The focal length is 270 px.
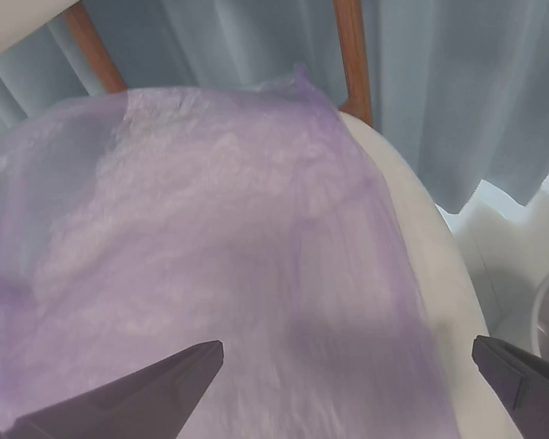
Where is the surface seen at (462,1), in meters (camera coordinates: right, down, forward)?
(0.246, -0.317, 0.249)

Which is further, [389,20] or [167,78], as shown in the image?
[167,78]

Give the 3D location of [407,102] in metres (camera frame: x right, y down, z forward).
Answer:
(0.211, -0.196, 0.381)

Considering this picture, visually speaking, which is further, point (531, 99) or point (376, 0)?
point (531, 99)

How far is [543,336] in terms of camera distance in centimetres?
36.3

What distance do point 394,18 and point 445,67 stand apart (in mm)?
141

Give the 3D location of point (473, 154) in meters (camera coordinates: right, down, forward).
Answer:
(0.392, -0.134, 0.431)

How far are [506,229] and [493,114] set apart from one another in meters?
0.394

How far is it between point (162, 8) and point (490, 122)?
1.859ft

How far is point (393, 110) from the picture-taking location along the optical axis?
0.391 m

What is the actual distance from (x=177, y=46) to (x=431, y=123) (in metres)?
0.463

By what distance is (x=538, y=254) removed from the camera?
47.8 centimetres

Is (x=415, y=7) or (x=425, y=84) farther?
(x=425, y=84)

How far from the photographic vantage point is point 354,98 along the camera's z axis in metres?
0.303

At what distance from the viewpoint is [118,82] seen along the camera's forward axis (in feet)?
1.029

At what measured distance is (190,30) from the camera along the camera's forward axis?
1.090ft

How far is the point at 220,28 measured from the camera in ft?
0.981

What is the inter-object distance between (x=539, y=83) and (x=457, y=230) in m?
0.408

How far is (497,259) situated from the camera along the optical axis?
50.0 cm

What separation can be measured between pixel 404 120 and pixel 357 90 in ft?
0.570

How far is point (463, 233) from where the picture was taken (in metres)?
0.574
